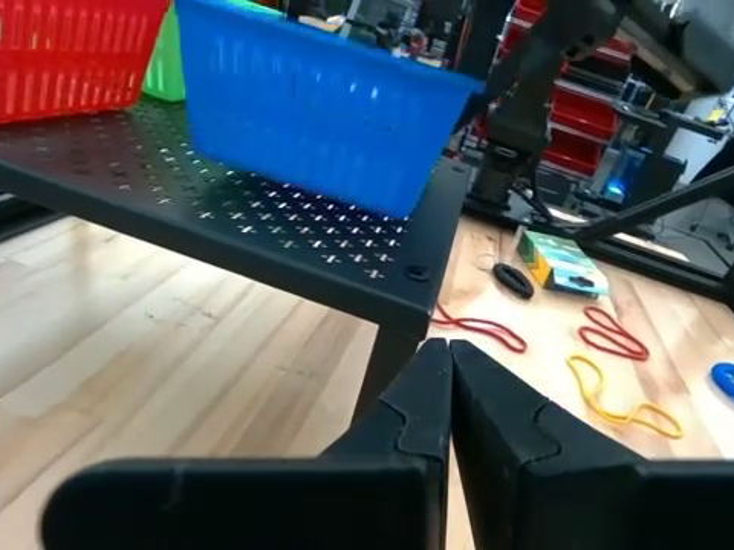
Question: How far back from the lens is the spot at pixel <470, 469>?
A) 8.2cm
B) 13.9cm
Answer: A)

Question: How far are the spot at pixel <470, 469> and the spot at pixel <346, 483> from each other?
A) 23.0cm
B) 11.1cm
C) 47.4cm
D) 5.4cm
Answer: D)

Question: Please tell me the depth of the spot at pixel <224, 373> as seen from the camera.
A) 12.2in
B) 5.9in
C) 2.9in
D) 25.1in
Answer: A)

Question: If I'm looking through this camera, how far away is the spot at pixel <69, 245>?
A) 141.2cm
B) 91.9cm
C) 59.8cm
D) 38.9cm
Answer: D)

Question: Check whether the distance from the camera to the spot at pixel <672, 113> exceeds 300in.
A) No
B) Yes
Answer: A)

